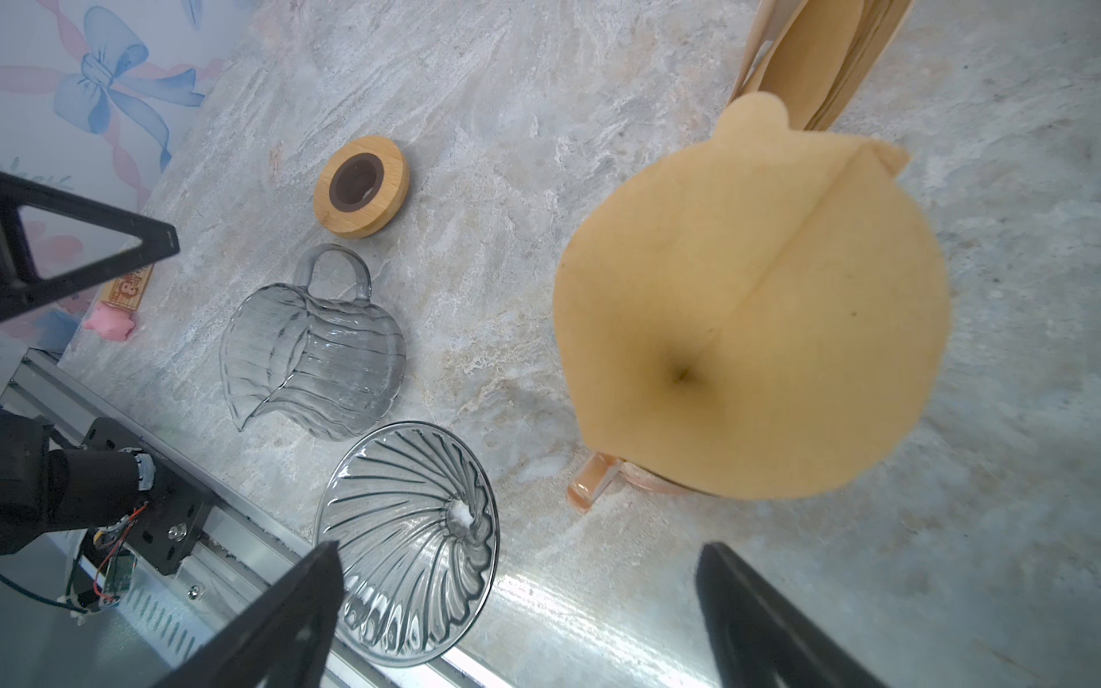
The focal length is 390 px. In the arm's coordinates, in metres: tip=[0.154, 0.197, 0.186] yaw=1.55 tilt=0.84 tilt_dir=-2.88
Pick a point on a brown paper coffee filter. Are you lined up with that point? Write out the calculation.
Brown paper coffee filter: pixel (749, 311)
Spot straight below the gripper: (599, 513)
Offset right in the picture ≈ 0.075 m
Offset up in the picture ≈ 0.073 m
Picture right, in the arm's axes = (cos(yaw), sin(yaw)) = (cos(1.55), sin(1.55)) = (0.021, 1.000)
Picture up, in the arm's axes = (-sin(yaw), cos(yaw)) = (-1.000, 0.021)
Move = offset right · picture right + offset up · picture up = 0.075 · (0.021, 1.000) + 0.073 · (-1.000, 0.021) = (-0.071, 0.077) m
Target = tip + move = (0.154, 0.197) + (-0.071, 0.077) = (0.083, 0.274) m
Length of the move = √((-0.071)² + 0.077²) = 0.105 m
Lined up (within 0.02 m)? 0.105 ≥ 0.02, so no
